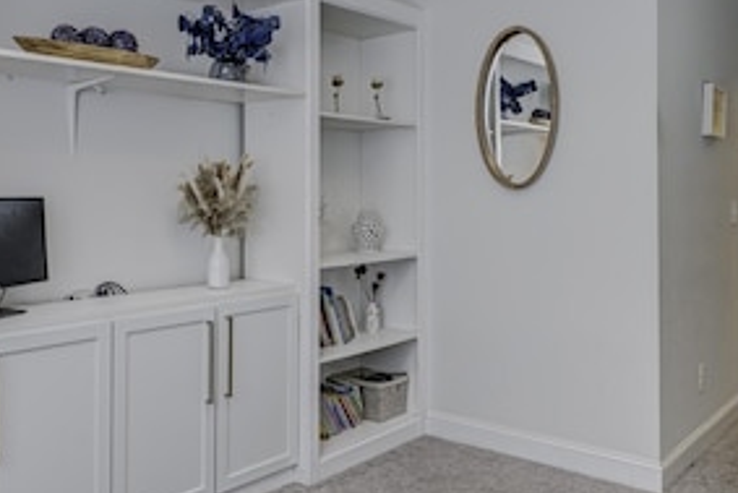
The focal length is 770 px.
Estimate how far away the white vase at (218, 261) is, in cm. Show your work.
Edge pixels: (221, 234), (218, 289)
True span ≈ 23.2 cm
Apparent span = √((221 − 218)² + (289 − 234)²) = 55 px
Depth = focal length × true span / apparent span = 770 × 23.2 / 55 = 324.8 cm
